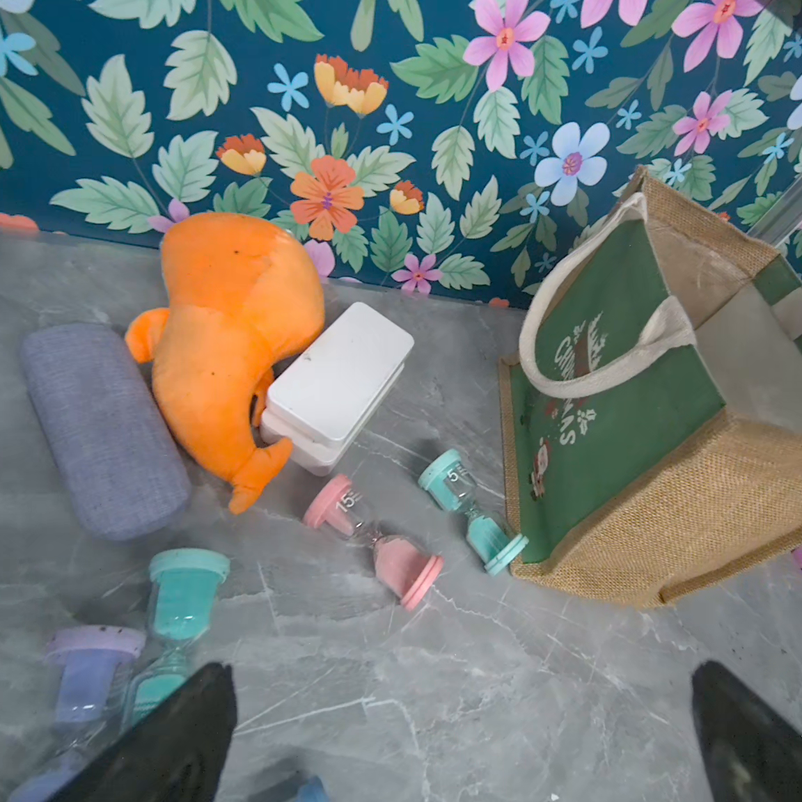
(1) Left or right of the gripper: the orange plush toy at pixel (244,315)? Answer in JSON.
Solution: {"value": "left"}
(2) To grab the canvas bag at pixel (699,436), do I steer left or right? Answer in JSON.
Solution: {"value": "right"}
(3) which way to nudge the arm for the pink hourglass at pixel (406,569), left or right
Answer in JSON.
Solution: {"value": "left"}
(4) Where does the grey cushion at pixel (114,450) sit laterally compared with the fingertips? Answer in cm. Answer in JSON. Positive means left.
Solution: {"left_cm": 22.1}
